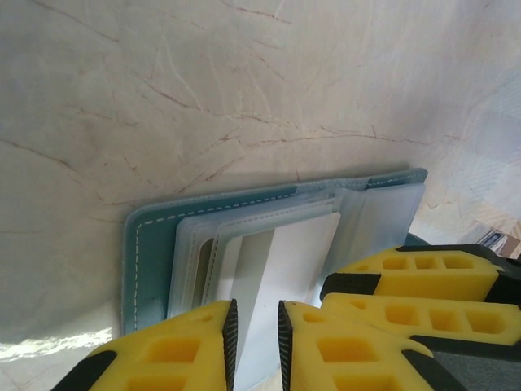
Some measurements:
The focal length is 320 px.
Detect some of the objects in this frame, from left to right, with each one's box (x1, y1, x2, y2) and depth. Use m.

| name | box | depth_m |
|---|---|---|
| teal leather card wallet | [121, 169, 427, 334] | 0.142 |
| white plastic card | [216, 213, 340, 389] | 0.112 |

